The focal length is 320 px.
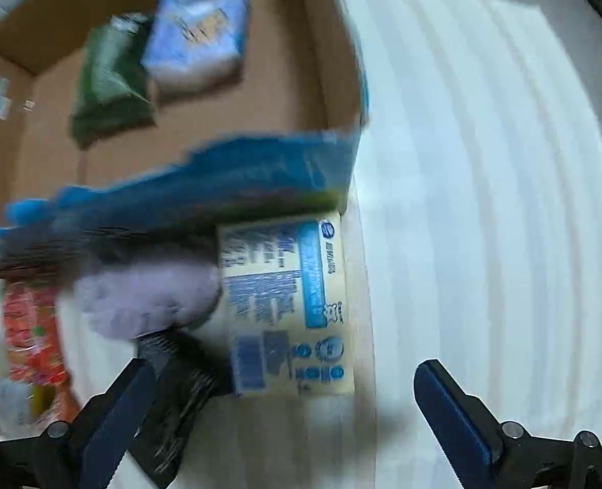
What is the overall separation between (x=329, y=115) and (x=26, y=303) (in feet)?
0.914

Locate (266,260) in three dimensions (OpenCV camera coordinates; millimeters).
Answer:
(-17, 8, 155)

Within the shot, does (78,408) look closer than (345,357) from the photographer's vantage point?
No

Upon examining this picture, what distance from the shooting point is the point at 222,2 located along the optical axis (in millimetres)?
181

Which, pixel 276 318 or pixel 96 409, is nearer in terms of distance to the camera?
pixel 96 409

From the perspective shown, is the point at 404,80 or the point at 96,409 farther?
the point at 404,80

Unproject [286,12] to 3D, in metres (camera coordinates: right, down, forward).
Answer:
(-0.009, -0.192, 0.209)

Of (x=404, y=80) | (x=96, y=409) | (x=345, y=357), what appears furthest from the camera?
(x=404, y=80)

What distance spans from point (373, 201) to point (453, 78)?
127 mm

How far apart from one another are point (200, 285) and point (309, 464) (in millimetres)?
147

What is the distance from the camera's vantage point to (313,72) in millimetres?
202

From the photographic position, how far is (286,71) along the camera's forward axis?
0.204 m

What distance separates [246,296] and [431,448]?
0.170m

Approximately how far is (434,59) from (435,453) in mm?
296

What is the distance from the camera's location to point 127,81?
0.181 metres

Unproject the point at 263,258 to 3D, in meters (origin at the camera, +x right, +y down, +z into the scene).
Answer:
(-0.019, 0.007, 0.156)

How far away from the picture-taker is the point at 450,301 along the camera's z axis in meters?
0.187

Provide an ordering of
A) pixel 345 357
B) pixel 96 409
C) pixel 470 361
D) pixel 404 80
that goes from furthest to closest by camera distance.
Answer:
pixel 404 80 > pixel 470 361 > pixel 345 357 > pixel 96 409

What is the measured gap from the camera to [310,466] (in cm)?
18.4

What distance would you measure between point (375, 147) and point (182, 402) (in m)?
0.209

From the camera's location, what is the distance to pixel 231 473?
187 mm

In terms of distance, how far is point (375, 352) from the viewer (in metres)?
0.189

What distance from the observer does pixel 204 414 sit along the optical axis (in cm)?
19.4
